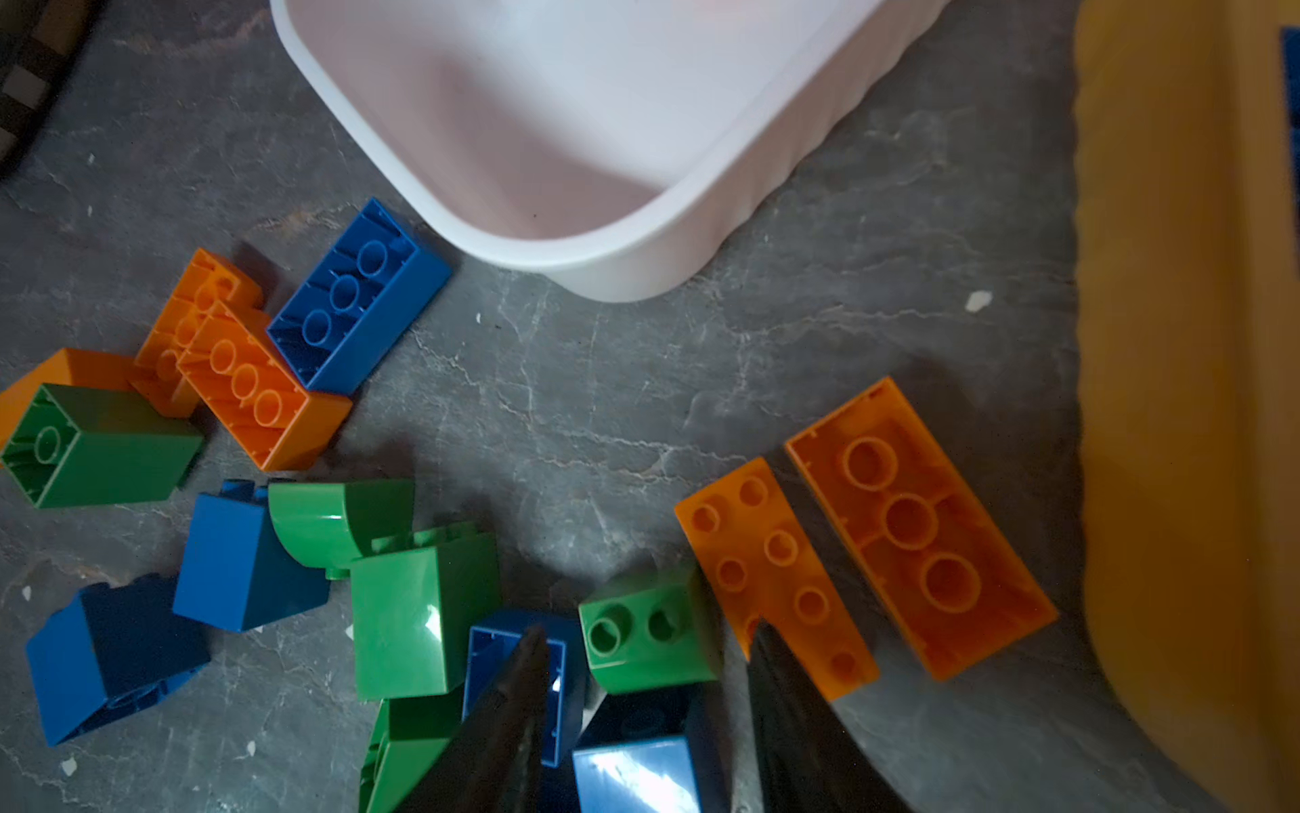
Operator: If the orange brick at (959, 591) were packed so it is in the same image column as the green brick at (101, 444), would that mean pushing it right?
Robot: No
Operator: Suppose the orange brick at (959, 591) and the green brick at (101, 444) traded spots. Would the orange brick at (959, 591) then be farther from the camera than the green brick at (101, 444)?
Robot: Yes
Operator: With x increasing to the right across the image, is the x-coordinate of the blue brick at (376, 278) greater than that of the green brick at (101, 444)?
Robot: Yes
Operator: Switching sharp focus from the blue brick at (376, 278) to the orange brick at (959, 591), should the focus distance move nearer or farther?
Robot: Nearer
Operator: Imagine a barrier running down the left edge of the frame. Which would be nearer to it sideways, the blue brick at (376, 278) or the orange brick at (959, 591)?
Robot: The blue brick
